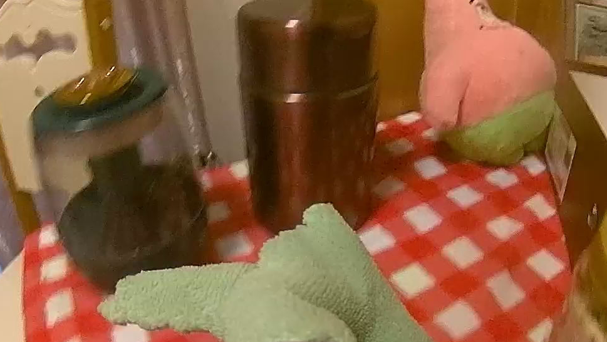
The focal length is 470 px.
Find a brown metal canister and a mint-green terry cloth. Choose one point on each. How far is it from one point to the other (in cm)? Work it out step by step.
Brown metal canister: at (307, 78), depth ≈ 31.6 cm
Mint-green terry cloth: at (314, 288), depth ≈ 12.2 cm
Difference in the image plane ≈ 12.5 cm
Depth difference = 31.6 - 12.2 = 19.4 cm
Straight-line distance = √(difference in the image plane² + depth difference²) = √(12.5² + 19.4²) = 23.1 cm
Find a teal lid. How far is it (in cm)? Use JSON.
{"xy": [108, 98], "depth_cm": 27.4}
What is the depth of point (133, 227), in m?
0.32
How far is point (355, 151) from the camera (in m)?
0.37
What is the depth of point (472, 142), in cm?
45.5
